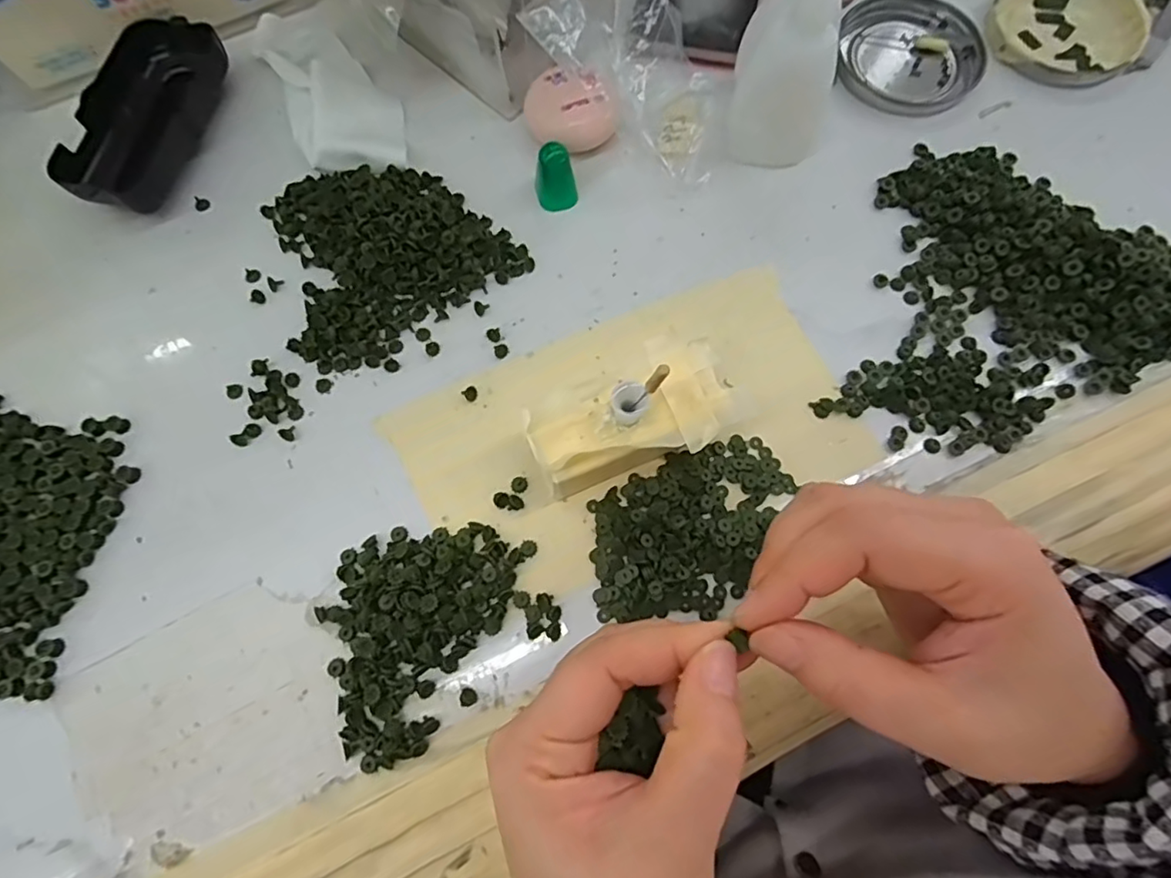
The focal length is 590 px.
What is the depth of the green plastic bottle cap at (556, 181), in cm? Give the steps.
Edge pixels: (547, 142), (561, 211)
Physical size ≈ 3.5 cm
Size in the image = √((561 − 547)² + (211 − 142)²) = 70 px
Depth = focal length × physical size / size in the image = 590 × 3.5 / 70 = 29.5 cm
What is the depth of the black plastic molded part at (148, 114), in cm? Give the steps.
Edge pixels: (188, 19), (97, 202)
Physical size ≈ 10.7 cm
Size in the image = √((188 − 97)² + (202 − 19)²) = 204 px
Depth = focal length × physical size / size in the image = 590 × 10.7 / 204 = 30.9 cm
